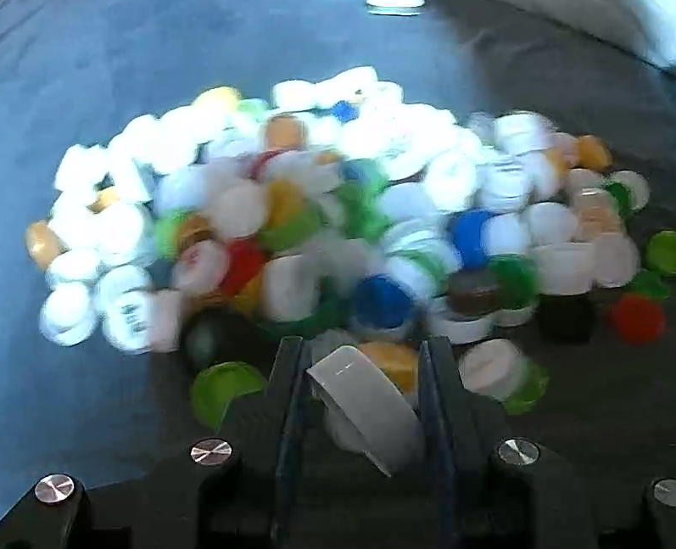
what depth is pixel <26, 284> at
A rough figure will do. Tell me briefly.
The distance between the lens and pixel <26, 284> is 28 cm.
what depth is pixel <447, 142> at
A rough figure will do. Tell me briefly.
The distance between the lens and pixel <447, 142> is 31 cm.
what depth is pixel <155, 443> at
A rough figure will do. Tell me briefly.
The distance between the lens and pixel <155, 443> is 22 cm.
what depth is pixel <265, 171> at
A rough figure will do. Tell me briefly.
The distance between the lens and pixel <265, 171> is 31 cm.
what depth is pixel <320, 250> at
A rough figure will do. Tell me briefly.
The distance between the lens and pixel <320, 250> is 26 cm.
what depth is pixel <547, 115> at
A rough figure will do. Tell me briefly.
The distance between the lens and pixel <547, 115> is 41 cm.
